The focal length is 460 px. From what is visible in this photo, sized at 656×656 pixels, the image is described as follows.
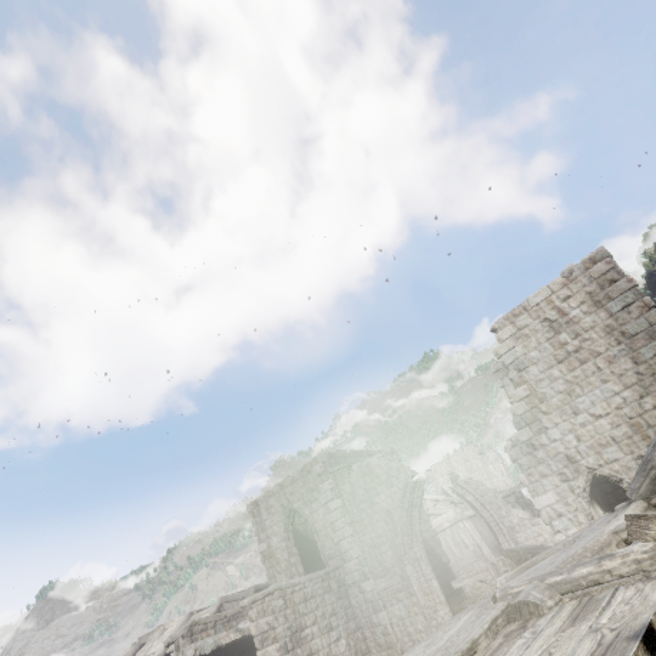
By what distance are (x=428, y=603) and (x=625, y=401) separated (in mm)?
9678

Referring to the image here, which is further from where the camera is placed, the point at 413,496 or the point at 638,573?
the point at 413,496

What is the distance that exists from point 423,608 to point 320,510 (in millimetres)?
5729

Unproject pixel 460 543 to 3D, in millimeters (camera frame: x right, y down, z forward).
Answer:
(8248, 13525, 27188)

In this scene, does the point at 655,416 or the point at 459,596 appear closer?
the point at 655,416

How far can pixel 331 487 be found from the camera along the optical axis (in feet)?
62.8

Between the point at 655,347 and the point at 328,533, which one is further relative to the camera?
the point at 328,533

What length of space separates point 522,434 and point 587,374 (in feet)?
9.14

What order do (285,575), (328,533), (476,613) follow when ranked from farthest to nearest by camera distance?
(285,575), (328,533), (476,613)

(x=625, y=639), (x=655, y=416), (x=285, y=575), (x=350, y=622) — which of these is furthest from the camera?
(x=285, y=575)

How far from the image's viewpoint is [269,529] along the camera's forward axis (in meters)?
21.2

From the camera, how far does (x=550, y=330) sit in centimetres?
1513

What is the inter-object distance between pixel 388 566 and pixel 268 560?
6.71 meters

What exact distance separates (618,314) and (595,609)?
13438mm

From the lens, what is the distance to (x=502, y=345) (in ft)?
52.5

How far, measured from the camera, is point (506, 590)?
3.74m

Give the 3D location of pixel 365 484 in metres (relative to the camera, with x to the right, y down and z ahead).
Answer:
(1.59, 6.66, 18.60)

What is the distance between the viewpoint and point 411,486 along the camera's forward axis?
56.0ft

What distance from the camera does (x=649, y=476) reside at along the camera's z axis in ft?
22.0

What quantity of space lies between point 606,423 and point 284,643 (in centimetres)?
1254

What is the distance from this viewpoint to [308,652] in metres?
14.8

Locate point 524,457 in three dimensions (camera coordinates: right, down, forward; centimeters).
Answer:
(655, 438, 1479)

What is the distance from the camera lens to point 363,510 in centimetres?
1845
